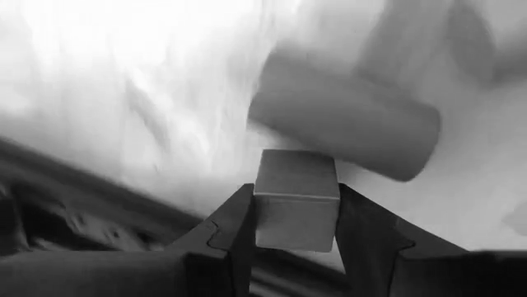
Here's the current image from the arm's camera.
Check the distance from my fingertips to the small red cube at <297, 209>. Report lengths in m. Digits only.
0.019
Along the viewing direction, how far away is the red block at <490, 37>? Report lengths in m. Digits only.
0.072
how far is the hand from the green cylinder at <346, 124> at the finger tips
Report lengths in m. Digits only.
0.041
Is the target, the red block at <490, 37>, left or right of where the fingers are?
right
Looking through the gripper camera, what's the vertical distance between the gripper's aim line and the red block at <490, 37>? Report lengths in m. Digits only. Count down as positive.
-0.060
